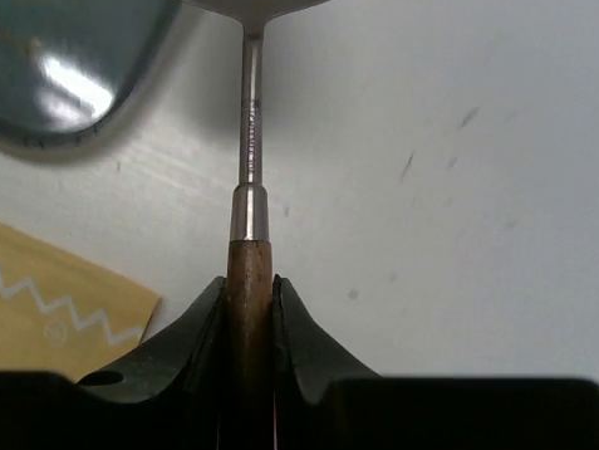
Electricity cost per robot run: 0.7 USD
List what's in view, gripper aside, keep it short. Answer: Utensil, dark glossy dish, yellow zigzag-patterned item, scuffed white surface
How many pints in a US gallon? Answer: 8 pints
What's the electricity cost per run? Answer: The electricity cost is 0.7 USD per run.
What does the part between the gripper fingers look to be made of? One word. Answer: Wood
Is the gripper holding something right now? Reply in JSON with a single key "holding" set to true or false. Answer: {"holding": true}
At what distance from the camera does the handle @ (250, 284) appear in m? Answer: Roughly 0.116 meters.
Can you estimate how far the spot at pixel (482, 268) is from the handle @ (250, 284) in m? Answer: Estimated: 0.176 meters.
